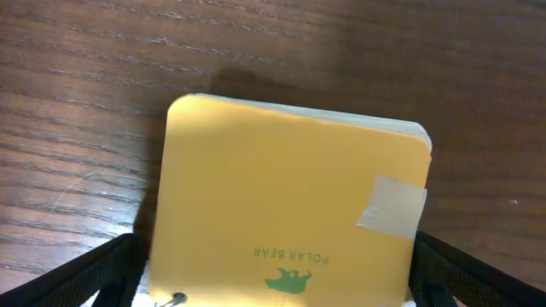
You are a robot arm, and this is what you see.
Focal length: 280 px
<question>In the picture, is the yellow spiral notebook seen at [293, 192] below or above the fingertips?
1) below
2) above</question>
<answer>2</answer>
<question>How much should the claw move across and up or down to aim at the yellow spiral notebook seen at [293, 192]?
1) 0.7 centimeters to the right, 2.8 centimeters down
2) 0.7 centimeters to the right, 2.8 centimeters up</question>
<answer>2</answer>
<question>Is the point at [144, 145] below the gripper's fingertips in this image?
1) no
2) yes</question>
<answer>1</answer>
